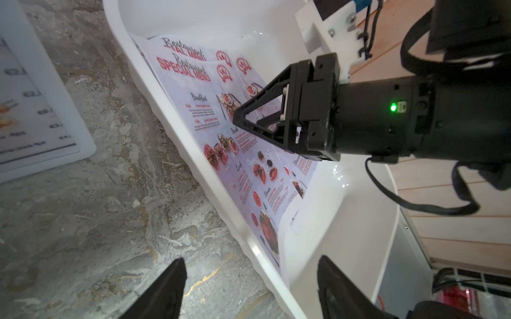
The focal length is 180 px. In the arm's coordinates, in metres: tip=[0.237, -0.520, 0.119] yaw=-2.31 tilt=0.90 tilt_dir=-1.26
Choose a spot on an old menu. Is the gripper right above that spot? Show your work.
Old menu: pixel (197, 75)
Spot straight below the gripper: (196, 242)
Offset right in the image ≈ -0.017 m
Offset up in the image ≈ 0.166 m
Image right, in the arm's axes = (cos(yaw), sin(yaw)) = (cos(-2.31), sin(-2.31)) = (-0.674, -0.739)
Image up, in the arm's axes = (-sin(yaw), cos(yaw)) = (0.739, -0.674)
Move = offset right × image right + offset up × image up = -0.017 × (-0.674, -0.739) + 0.166 × (0.739, -0.674) = (0.134, -0.099) m
New position = tip + move = (0.237, -0.520) + (0.134, -0.099) = (0.371, -0.619) m
Distance to move = √(0.134² + (-0.099)²) = 0.167 m
Lined up (within 0.02 m)? 0.167 ≥ 0.02, so no
